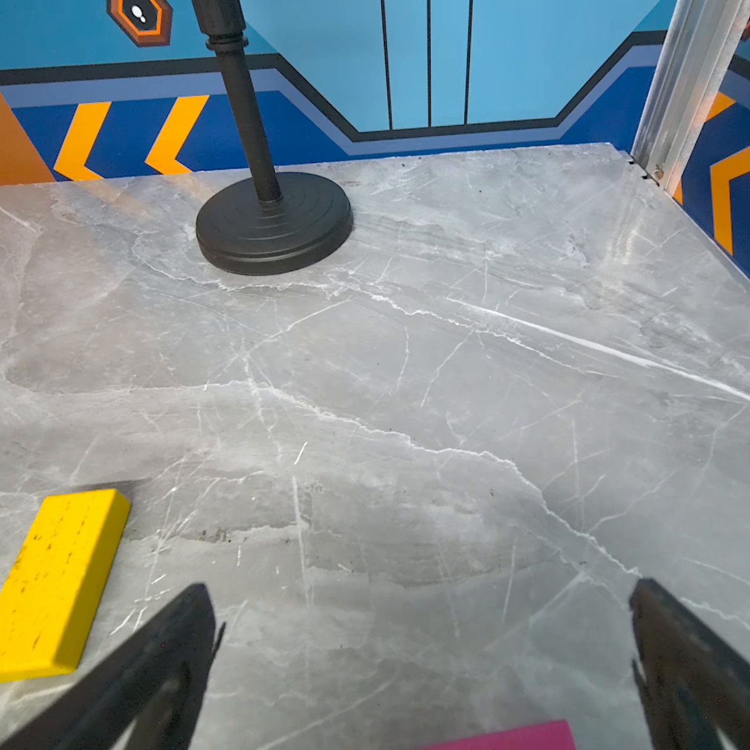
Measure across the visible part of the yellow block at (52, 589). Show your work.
Physical size ≈ 3.5 cm
Edges: (11, 570), (96, 609)
Apparent size = √((96 - 11)² + (609 - 570)²) = 94 px
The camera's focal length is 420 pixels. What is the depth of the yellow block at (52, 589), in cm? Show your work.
Distance from the camera = focal length × physical size / apparent size = 420 × 3.5 / 94 = 15.6 cm
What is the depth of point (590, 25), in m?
0.366
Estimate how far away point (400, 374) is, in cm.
23.4
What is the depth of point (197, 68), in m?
0.355
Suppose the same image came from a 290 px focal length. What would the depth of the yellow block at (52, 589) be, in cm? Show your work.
Distance from the camera = focal length × physical size / apparent size = 290 × 3.5 / 94 = 10.8 cm
